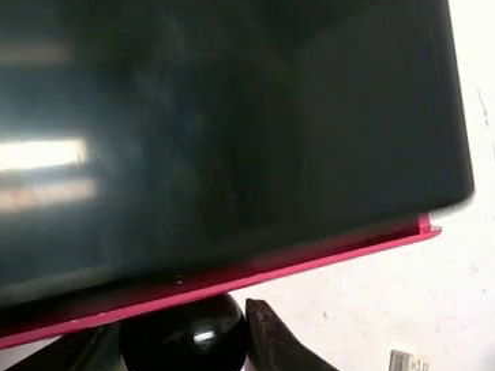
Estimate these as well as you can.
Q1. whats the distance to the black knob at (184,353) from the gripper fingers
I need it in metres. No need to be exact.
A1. Looks like 0.03 metres.

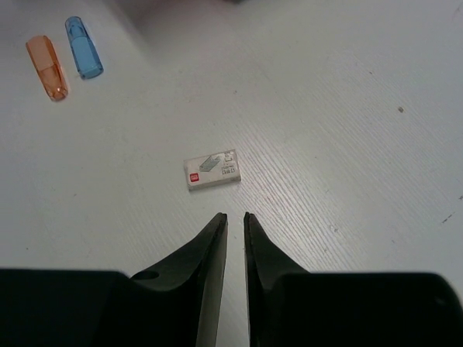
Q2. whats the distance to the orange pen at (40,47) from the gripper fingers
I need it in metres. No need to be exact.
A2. Looks like 0.36 metres.

